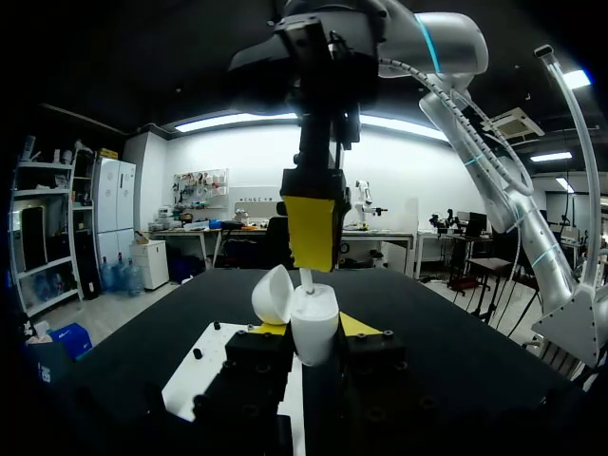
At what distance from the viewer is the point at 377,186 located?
309.1cm

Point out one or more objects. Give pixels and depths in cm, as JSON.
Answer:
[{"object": "open white earbud case", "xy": [313, 332], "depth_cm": 9.8}]

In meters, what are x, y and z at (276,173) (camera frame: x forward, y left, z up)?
(2.990, 0.645, 1.033)

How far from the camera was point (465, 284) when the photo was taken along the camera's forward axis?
7.624ft

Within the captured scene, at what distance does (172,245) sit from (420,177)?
447.4 centimetres

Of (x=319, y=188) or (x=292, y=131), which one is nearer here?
(x=319, y=188)

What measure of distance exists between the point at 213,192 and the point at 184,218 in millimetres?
670

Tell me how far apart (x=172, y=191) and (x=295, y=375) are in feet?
12.756

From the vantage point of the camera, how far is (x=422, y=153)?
3.097m

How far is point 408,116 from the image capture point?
8.426 ft

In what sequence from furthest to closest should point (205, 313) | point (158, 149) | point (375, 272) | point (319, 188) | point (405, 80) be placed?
point (158, 149), point (405, 80), point (375, 272), point (205, 313), point (319, 188)

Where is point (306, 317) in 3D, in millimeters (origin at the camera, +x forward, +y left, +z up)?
(97, 6, -40)

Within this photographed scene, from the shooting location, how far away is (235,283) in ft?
1.710

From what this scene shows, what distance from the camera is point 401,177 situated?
3.103m

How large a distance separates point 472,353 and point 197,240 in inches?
133.82

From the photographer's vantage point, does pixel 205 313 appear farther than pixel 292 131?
No

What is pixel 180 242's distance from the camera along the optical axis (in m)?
2.781

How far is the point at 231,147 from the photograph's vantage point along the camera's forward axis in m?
2.905
